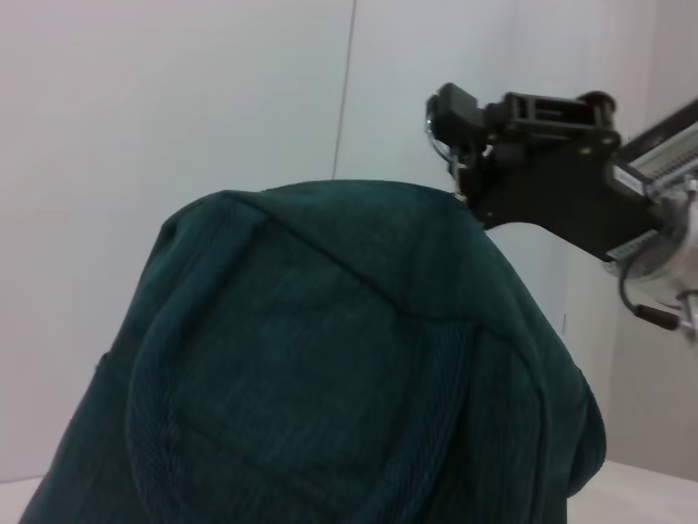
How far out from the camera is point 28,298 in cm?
47.0

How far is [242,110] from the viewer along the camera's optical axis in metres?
0.60

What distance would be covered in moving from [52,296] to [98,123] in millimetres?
131

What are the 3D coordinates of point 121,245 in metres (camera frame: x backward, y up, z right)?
(-0.521, 0.016, -0.172)

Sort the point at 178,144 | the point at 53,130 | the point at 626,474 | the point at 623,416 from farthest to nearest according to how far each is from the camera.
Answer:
1. the point at 623,416
2. the point at 626,474
3. the point at 178,144
4. the point at 53,130

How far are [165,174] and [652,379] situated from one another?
1278mm

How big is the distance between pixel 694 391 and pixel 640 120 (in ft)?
2.00

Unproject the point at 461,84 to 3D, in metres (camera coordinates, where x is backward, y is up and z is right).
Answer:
(-0.892, 0.242, 0.160)

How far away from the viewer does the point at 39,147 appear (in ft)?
1.52

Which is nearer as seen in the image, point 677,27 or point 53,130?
point 53,130

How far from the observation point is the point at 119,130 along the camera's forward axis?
50.9 centimetres

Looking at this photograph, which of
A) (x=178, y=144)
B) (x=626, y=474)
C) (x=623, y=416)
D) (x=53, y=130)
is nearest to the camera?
(x=53, y=130)

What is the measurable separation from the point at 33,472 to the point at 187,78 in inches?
12.82

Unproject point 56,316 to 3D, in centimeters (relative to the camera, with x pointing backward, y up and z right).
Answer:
(-48.6, -3.7, -20.7)

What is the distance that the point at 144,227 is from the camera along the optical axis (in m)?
0.54

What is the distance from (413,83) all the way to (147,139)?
0.39 metres

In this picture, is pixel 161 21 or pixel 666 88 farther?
pixel 666 88

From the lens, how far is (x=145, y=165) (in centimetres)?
52.9

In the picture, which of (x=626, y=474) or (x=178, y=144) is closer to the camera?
(x=178, y=144)

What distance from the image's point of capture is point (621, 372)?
150.3 centimetres

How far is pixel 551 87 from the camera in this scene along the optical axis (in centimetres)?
112.1

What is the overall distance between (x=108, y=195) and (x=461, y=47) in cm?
55.5

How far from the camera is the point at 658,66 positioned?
5.051ft
